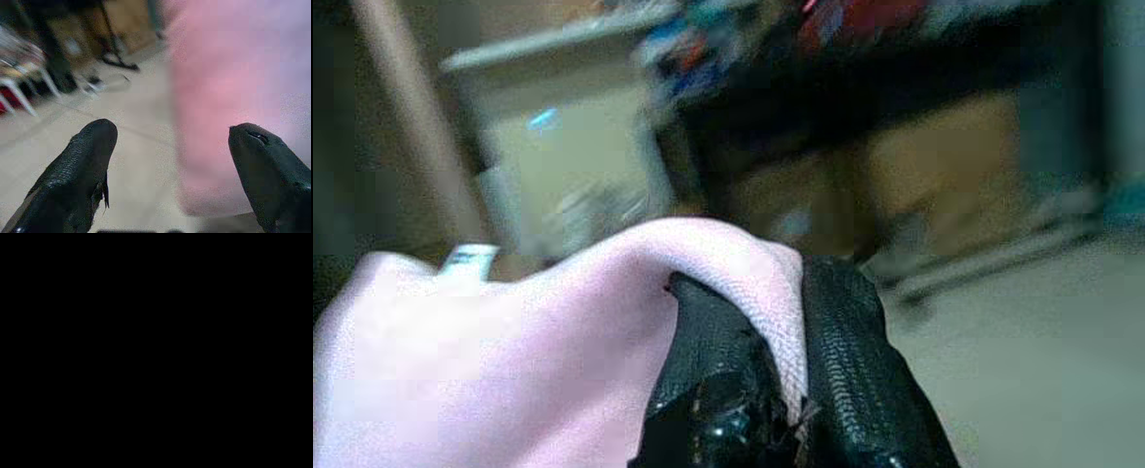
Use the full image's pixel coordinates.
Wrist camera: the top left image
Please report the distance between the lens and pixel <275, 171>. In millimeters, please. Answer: 65 millimeters.
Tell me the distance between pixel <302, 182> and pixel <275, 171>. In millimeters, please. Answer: ~9 millimeters
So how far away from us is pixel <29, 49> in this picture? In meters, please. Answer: 1.04 meters from the camera.
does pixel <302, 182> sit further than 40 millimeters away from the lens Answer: Yes
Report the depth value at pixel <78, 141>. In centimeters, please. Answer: That's 7 centimeters.
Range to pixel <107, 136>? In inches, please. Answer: Somewhere near 3 inches.
